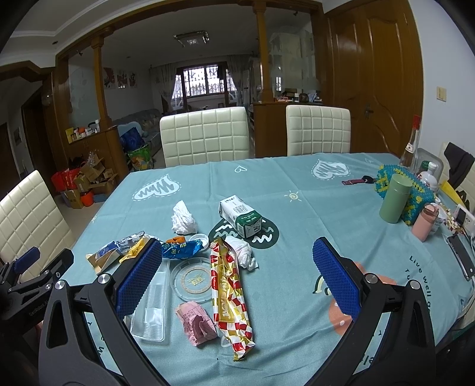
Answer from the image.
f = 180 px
Query: Which side of the green cup near column 393, row 205 would I tap, right or left as seen in the image, to move it farther from the red-and-gold wrapper near column 231, row 319?
Result: Left
Query: A guess about which side of the green cup near column 393, row 205 the red-and-gold wrapper near column 231, row 319 is on turned out correct. Which side was guessed, left or right?
Result: Left
Query: If a ripple spread out evenly in all directions from the camera, which object would it pass first, the red-and-gold wrapper near column 231, row 319 or the green cup near column 393, row 205?
Result: The red-and-gold wrapper
